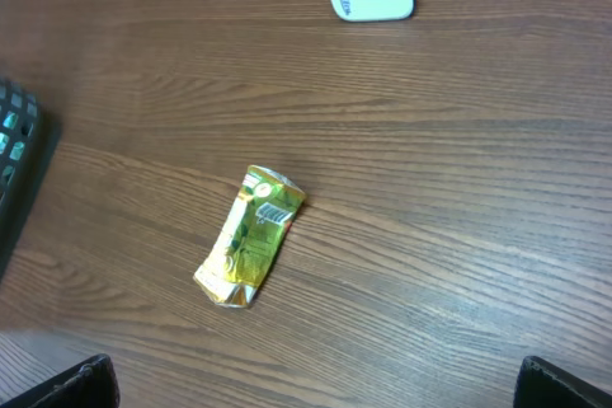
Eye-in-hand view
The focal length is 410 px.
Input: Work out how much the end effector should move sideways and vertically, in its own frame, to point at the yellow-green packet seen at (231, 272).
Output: Left 78 mm, then down 128 mm
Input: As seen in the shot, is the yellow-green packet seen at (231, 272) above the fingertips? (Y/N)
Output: Y
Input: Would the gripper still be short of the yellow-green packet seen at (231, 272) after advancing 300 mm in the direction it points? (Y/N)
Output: N
